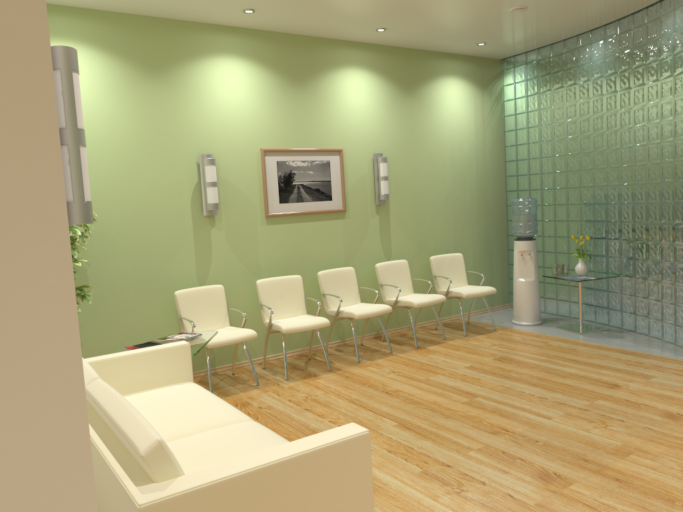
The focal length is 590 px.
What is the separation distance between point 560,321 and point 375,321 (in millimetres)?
2271

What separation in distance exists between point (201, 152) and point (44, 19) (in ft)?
14.8

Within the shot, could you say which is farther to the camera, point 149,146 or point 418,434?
point 149,146

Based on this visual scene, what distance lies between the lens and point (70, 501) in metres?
1.26

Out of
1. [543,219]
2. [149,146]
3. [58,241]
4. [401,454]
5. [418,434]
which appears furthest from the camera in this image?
[543,219]

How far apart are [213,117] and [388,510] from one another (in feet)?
13.1

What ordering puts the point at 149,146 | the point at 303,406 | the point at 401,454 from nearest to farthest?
1. the point at 401,454
2. the point at 303,406
3. the point at 149,146

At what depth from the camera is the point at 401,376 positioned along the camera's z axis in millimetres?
5340

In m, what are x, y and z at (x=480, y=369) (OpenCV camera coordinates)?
(1.27, 1.04, 5.40)

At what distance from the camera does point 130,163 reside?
5.26 meters

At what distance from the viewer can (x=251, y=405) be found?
4791 millimetres

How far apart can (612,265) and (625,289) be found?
1.05ft

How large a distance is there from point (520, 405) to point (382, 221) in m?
3.00

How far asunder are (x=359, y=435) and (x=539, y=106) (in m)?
6.29

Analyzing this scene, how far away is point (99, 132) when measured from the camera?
16.7ft

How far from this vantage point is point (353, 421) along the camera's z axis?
4334 mm

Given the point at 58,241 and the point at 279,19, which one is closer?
the point at 58,241

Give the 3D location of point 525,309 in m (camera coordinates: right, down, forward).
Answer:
(2.18, 0.64, 7.03)

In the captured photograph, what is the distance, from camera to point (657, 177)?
5.93 m

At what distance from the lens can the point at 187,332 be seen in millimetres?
4823

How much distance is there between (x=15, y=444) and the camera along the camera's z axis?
47.2 inches

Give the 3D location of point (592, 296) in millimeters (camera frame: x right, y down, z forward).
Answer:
(2966, 477, 6986)

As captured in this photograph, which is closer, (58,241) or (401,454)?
(58,241)
